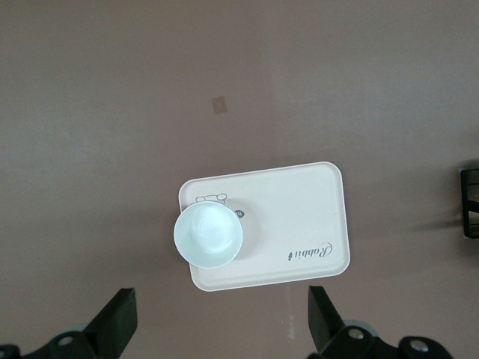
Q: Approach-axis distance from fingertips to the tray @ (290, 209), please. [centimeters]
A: 38.2 cm
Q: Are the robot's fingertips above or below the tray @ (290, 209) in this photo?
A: Below
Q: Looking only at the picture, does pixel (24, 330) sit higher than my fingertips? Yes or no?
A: No
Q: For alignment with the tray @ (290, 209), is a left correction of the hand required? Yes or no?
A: No
